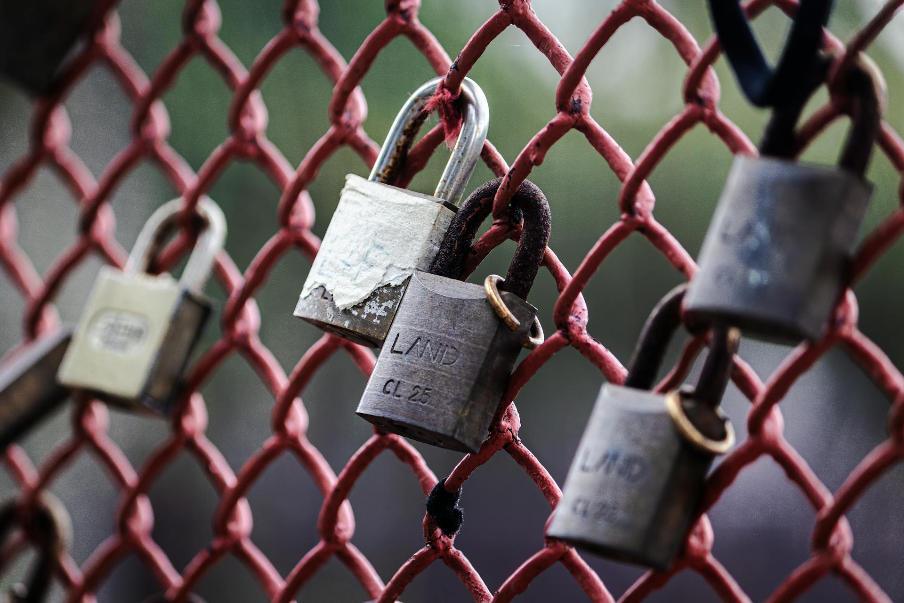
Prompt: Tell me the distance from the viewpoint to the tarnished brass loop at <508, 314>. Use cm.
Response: 23.6 cm

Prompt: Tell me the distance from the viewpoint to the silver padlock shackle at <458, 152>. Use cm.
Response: 25.8 cm

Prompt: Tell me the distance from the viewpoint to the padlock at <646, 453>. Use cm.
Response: 21.4 cm

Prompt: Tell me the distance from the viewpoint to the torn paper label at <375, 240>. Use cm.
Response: 25.1 cm

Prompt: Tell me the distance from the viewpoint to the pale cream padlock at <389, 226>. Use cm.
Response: 25.1 cm

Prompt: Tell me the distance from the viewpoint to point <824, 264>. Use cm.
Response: 20.1 cm

